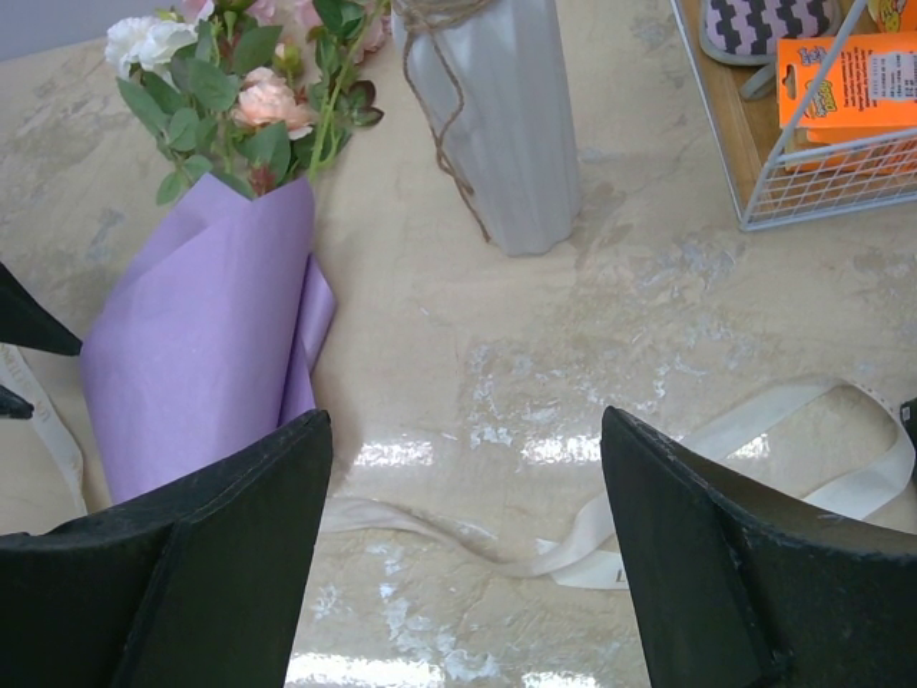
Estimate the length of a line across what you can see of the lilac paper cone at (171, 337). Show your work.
Actual size ≈ 17.9 cm
Edges: (82, 355), (333, 305)
Size in pixels = √((333 − 82)² + (355 − 305)²) = 256 px
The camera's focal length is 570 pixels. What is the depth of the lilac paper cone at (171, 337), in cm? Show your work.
Depth = focal length × actual size / size in pixels = 570 × 17.9 / 256 = 39.9 cm
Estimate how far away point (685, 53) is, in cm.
44.6
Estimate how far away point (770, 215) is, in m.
0.38
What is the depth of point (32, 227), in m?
0.57
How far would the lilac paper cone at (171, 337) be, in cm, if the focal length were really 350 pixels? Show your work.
Depth = focal length × actual size / size in pixels = 350 × 17.9 / 256 = 24.5 cm
